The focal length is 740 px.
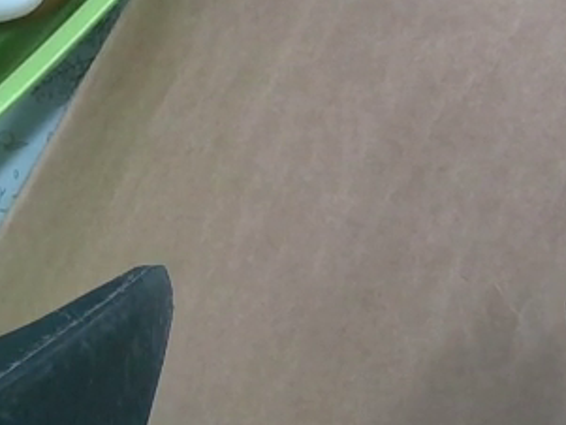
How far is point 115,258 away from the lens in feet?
0.82

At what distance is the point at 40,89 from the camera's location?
1.294ft

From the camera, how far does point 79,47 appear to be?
403 millimetres

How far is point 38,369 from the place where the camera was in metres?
0.10

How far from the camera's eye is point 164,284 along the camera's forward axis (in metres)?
0.15

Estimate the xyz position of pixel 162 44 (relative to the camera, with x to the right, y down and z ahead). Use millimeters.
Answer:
(-49, -69, 311)

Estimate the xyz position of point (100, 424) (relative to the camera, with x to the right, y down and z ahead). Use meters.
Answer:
(-0.028, 0.033, 0.119)

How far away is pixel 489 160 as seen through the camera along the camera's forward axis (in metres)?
0.17

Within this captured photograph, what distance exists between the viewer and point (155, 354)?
147 millimetres

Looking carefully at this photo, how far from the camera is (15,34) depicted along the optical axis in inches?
14.60

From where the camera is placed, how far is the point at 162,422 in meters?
0.20
